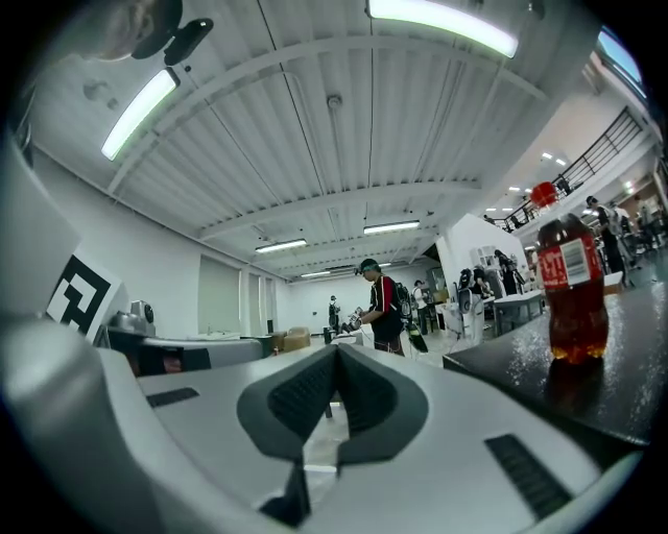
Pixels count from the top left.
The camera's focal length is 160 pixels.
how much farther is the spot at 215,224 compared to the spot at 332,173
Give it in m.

About 0.59 meters

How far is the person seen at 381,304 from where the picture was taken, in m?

About 1.52 meters

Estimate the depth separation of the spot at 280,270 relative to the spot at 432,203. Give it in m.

About 1.94 meters

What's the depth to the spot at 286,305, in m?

About 4.62 meters

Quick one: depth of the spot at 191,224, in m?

About 2.38 meters

